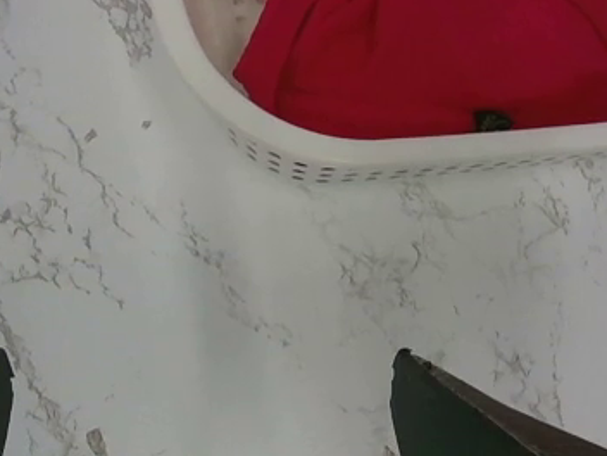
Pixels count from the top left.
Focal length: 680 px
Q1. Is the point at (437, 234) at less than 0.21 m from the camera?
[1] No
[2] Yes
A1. [1] No

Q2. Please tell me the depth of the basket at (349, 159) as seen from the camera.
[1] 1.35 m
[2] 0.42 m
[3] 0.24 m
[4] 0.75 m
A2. [3] 0.24 m

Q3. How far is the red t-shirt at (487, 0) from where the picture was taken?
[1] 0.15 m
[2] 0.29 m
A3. [2] 0.29 m

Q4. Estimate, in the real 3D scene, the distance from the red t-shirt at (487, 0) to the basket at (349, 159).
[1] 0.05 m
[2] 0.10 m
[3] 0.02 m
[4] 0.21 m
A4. [2] 0.10 m

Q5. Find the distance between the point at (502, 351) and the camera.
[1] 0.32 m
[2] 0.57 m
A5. [1] 0.32 m

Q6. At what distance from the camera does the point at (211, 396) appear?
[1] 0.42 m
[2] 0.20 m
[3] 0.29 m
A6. [3] 0.29 m

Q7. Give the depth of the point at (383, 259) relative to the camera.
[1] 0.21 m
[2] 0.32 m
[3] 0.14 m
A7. [2] 0.32 m

